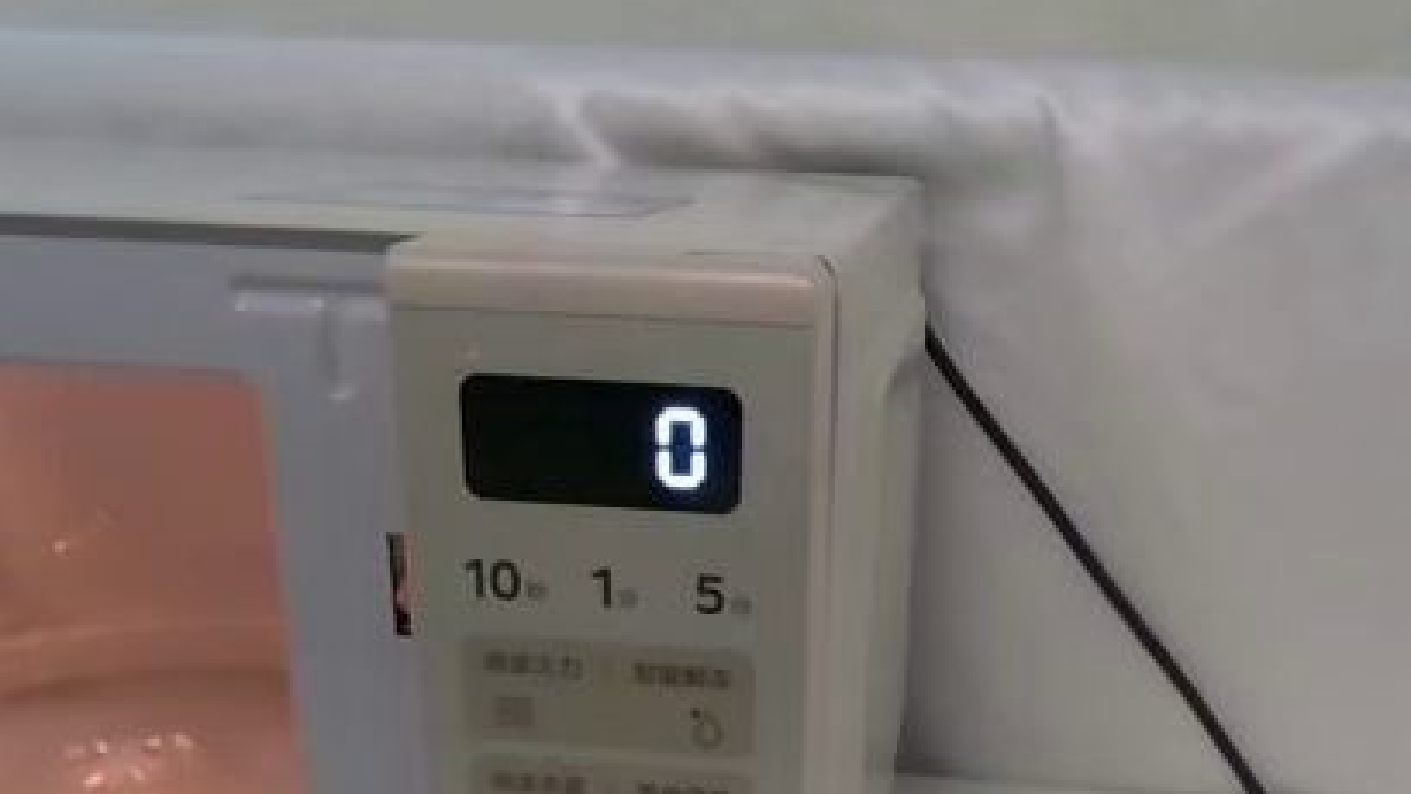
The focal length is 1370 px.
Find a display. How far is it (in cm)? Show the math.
Pixel: (602, 443)
Endpoints: (464, 435), (743, 453)
Size in pixels = √((743 − 464)² + (453 − 435)²) = 280 px
True size ≈ 5.3 cm
Depth = focal length × true size / size in pixels = 1370 × 5.3 / 280 = 25.9 cm
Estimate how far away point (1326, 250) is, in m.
0.516
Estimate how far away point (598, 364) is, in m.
0.250
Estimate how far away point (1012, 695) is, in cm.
60.2
